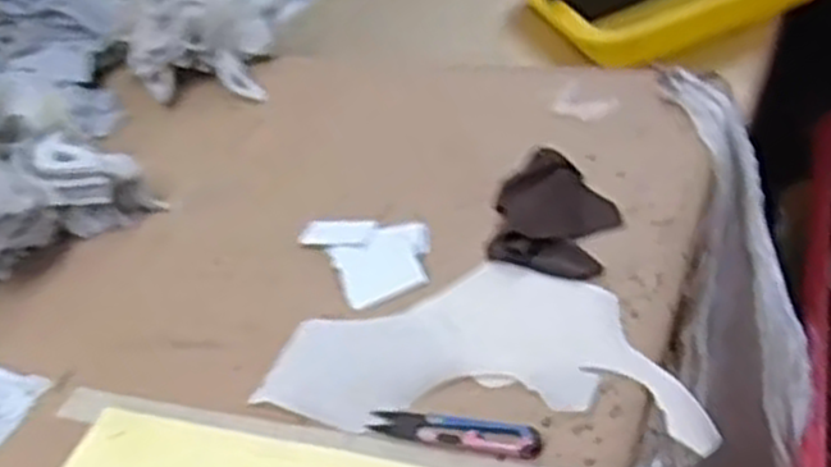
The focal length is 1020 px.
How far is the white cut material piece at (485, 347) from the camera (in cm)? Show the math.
Edges: (248, 401), (719, 434)
True size ≈ 28.3 cm
Size in pixels = √((719 - 248)² + (434 - 401)²) = 472 px
Depth = focal length · true size / size in pixels = 1020 · 28.3 / 472 = 61.2 cm
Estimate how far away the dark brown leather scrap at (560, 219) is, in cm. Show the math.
Edges: (496, 194), (622, 225)
True size ≈ 8.6 cm
Size in pixels = √((622 - 496)² + (225 - 194)²) = 130 px
Depth = focal length · true size / size in pixels = 1020 · 8.6 / 130 = 67.5 cm
